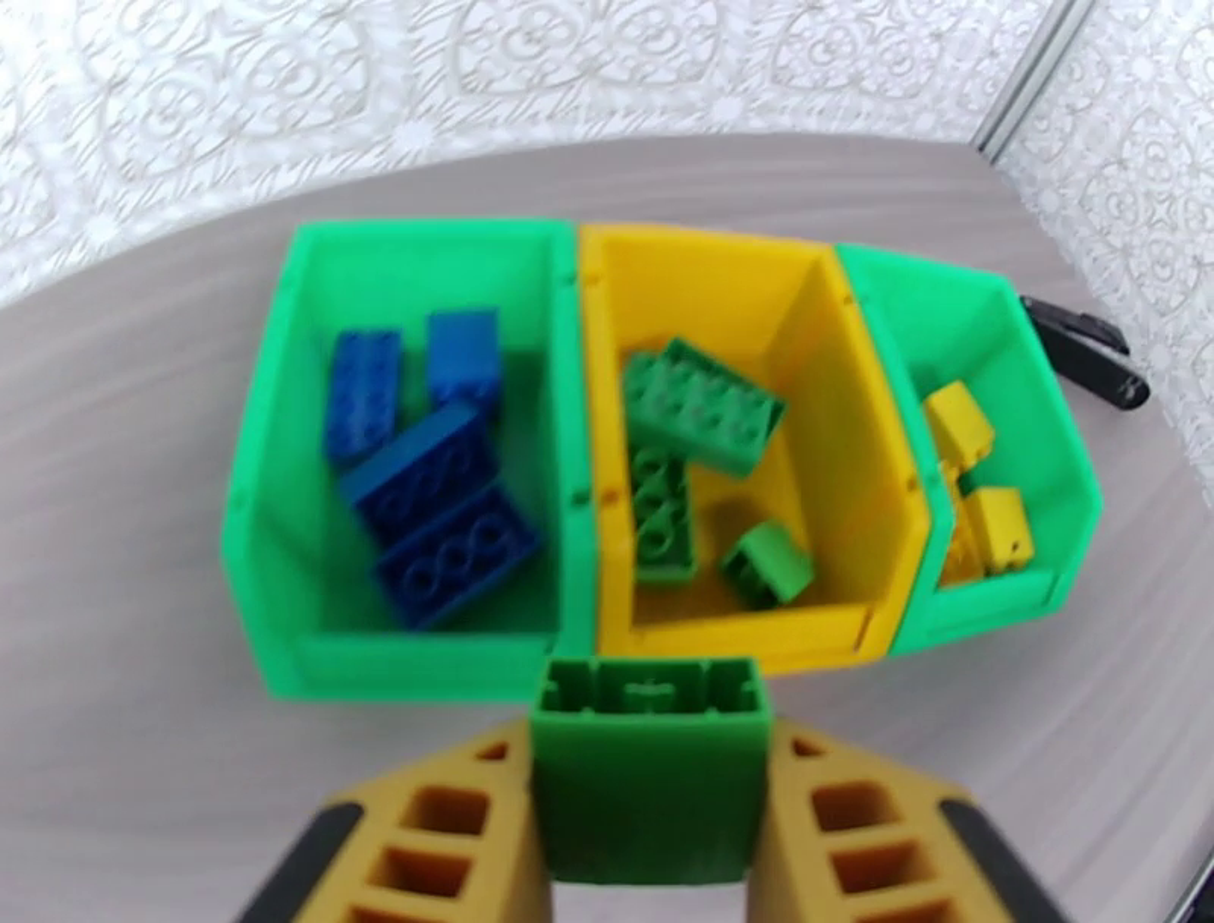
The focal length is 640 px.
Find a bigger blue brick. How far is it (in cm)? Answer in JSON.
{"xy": [440, 459], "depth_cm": 24.2}
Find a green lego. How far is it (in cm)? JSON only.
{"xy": [647, 747], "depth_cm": 7.2}
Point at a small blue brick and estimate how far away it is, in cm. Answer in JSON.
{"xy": [462, 337], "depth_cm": 26.5}
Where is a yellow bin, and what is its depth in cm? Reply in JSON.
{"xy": [768, 305], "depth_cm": 29.8}
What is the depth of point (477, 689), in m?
0.20
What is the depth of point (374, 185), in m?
0.35
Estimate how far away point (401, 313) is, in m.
0.27
